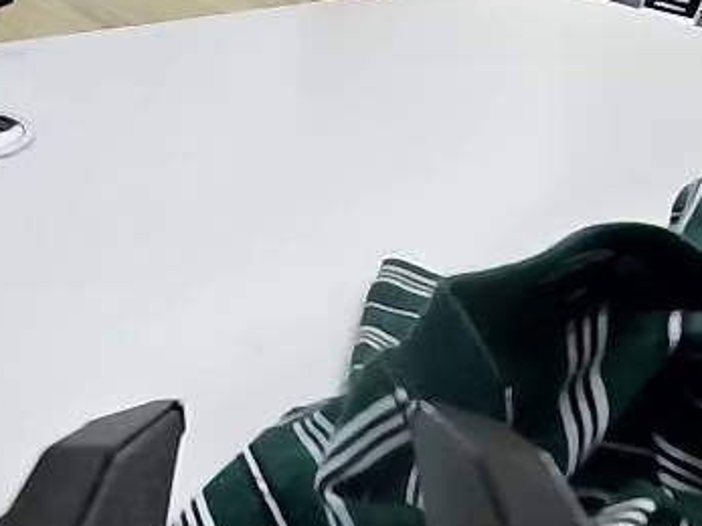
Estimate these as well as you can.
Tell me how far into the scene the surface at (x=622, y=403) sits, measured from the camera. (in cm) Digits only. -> 15.1
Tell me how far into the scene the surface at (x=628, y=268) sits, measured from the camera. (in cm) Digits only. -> 14.8
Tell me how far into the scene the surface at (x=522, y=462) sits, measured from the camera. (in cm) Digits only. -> 7.3
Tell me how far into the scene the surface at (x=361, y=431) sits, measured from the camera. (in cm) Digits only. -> 13.0
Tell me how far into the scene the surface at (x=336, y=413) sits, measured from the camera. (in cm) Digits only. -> 14.8
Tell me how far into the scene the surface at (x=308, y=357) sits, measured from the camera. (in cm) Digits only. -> 20.2
